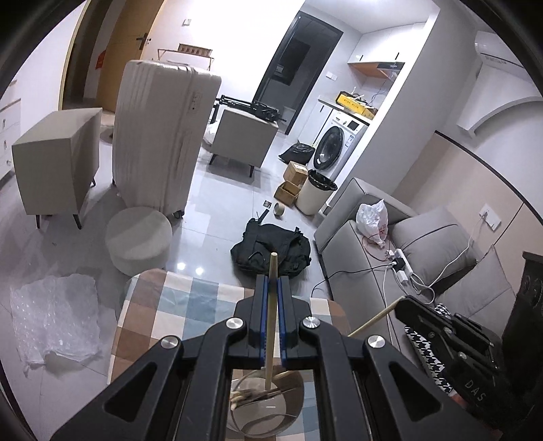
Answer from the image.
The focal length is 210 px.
1. Distance from camera to the checked cloth at column 190, row 305: does it exceed 0.2 meters? Yes or no?
Yes
2. what depth is the round stool at column 139, row 237 at
About 0.64 meters
3. what's the real distance the checked cloth at column 190, row 305 to the round stool at column 139, row 237
About 0.40 meters
4. which is nearer, the white suitcase at column 163, row 136 or the grey sofa at column 367, row 244
The white suitcase
5. Distance, the grey sofa at column 367, row 244 to the white suitcase at column 163, row 136?
About 0.98 meters
6. How long would a straight line from the spot at pixel column 240, row 109 to the spot at pixel column 143, row 140 be?
About 1.05 meters
